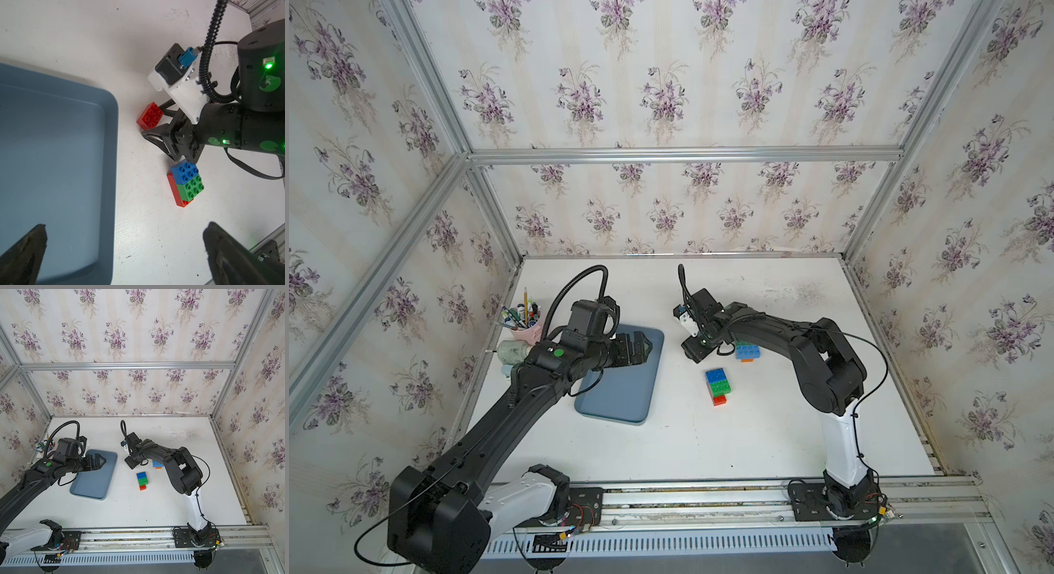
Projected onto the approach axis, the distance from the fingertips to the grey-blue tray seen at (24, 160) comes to 0.123 m.
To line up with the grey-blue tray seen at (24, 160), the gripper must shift left.
